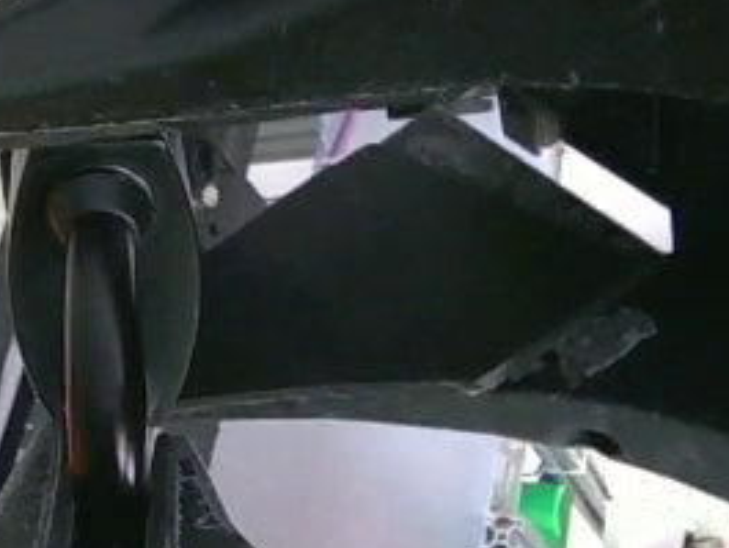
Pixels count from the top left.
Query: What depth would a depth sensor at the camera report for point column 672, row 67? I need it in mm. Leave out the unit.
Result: 99
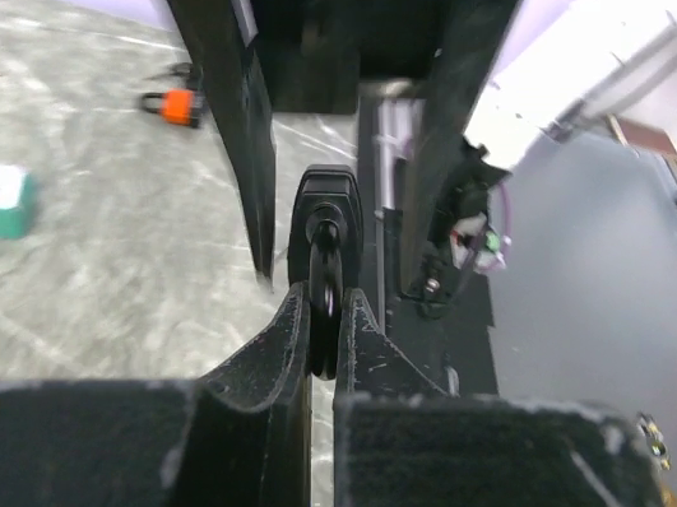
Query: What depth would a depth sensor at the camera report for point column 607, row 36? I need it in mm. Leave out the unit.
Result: 373
